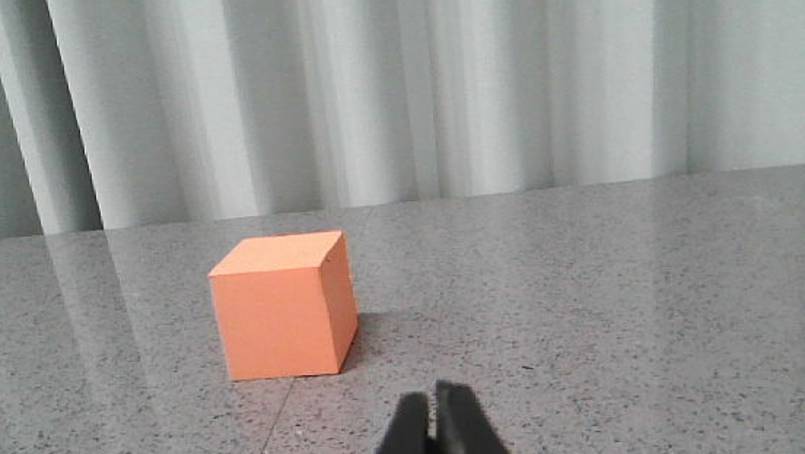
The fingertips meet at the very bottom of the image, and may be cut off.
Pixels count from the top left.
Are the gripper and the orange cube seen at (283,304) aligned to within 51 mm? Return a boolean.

false

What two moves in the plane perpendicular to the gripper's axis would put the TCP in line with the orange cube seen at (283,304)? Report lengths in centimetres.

left 7.8 cm and down 8.8 cm

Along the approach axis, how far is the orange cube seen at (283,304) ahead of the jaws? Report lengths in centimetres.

24.0 cm

